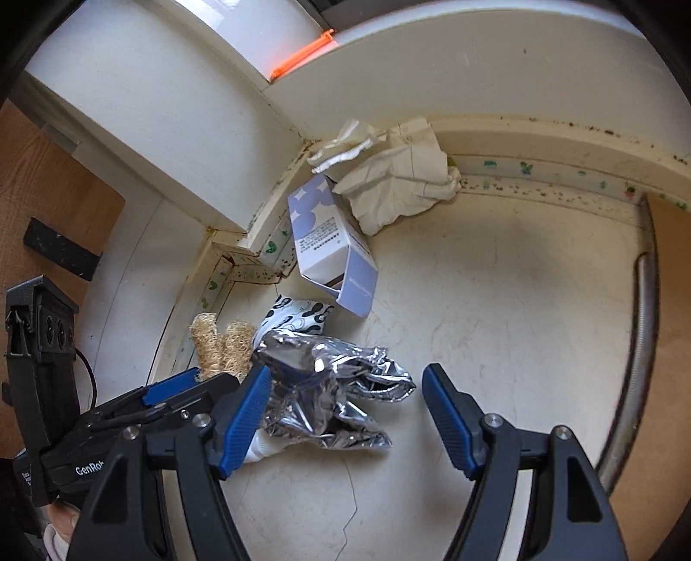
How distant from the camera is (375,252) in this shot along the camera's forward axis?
0.582 feet

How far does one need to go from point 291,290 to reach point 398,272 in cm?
8.9

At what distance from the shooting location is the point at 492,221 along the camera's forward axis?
0.455 ft

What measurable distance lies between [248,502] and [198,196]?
237mm

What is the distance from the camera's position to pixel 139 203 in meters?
0.183

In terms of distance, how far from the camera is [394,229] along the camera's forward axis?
0.176 metres

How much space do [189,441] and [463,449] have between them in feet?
0.278

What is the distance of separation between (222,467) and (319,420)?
5.5cm

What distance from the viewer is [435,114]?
0.439 ft

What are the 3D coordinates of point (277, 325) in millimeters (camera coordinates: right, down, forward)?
(-42, 18, 156)

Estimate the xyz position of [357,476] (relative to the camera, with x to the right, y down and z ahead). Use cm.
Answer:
(0.6, 10.0, 12.2)

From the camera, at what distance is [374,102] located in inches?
5.70

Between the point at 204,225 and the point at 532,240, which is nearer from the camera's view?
the point at 532,240

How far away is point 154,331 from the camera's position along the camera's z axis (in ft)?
0.742

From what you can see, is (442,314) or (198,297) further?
(198,297)

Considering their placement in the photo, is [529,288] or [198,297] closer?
[529,288]

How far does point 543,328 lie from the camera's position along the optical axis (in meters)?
0.103

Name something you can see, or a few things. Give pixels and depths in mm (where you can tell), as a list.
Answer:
- orange clip (302, 54)
- crumpled foil bag (328, 389): 103 mm
